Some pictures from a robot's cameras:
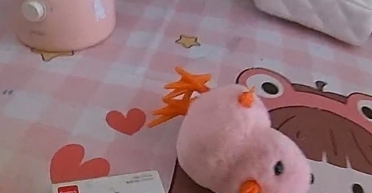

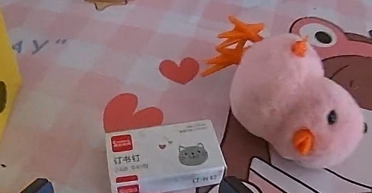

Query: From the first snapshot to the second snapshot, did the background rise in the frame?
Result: yes
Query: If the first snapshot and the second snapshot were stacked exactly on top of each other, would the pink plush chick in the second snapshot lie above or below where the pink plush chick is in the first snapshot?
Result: above
